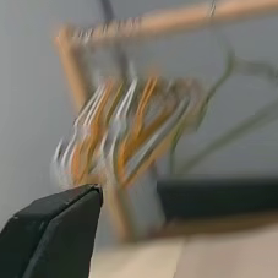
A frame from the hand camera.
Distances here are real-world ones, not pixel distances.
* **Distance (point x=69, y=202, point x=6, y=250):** 0.018 meters
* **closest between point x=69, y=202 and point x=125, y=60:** point x=69, y=202
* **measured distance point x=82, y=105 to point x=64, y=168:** 0.120 meters
